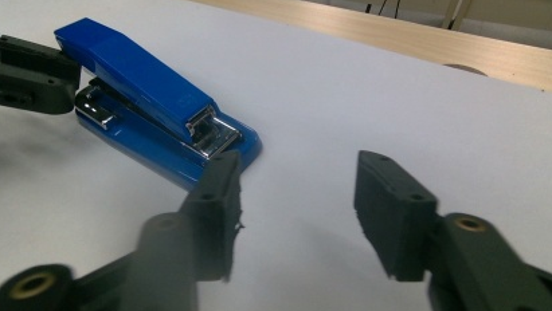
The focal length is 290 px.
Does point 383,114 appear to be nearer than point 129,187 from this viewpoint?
No

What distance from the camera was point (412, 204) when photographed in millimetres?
69

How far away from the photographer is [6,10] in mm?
348

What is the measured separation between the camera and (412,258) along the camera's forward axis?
72 mm

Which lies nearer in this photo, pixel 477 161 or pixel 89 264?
pixel 89 264

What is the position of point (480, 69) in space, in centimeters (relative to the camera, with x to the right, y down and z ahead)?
(17.3, -7.4, 24.8)

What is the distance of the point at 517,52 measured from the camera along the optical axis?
259 millimetres

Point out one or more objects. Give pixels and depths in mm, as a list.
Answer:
- stapler [143,81]: 151 mm

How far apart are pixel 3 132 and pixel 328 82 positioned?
0.760ft

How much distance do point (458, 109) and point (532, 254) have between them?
94 mm

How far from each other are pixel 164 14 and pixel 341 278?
1.032 feet

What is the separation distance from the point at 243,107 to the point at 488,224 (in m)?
0.160

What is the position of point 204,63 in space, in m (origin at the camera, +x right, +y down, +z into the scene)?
(-0.059, -0.076, 0.240)

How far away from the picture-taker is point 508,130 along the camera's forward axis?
0.560 feet

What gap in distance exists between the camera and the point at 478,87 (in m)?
0.198

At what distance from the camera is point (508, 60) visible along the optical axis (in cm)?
25.2

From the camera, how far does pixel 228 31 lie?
0.897 feet

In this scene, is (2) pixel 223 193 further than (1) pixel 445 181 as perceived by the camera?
No
